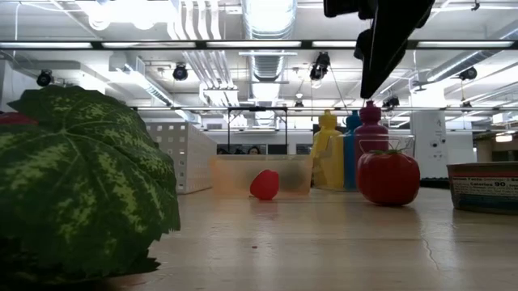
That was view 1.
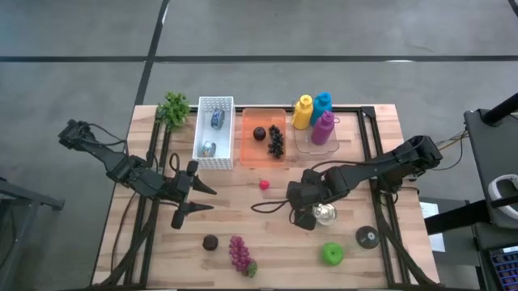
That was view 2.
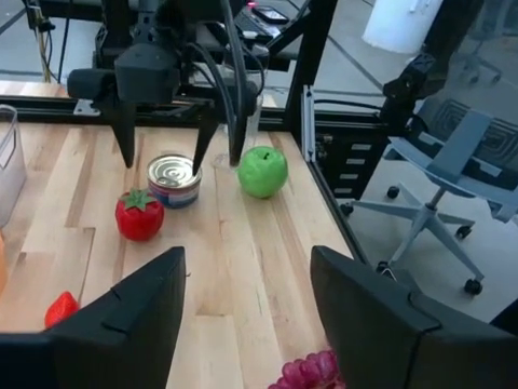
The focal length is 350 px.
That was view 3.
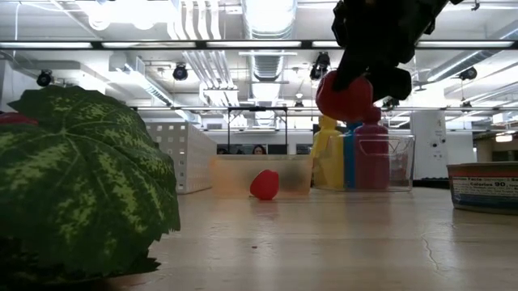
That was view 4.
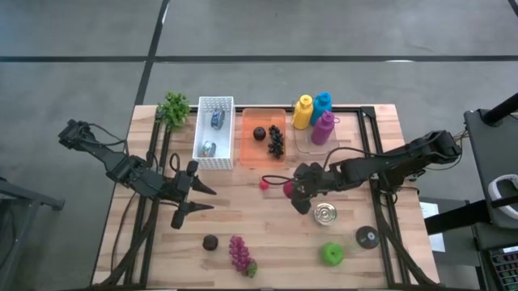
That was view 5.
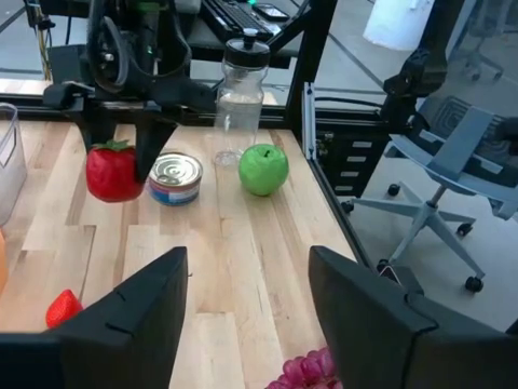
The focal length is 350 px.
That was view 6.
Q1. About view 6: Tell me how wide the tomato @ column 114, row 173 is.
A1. 4.9 cm

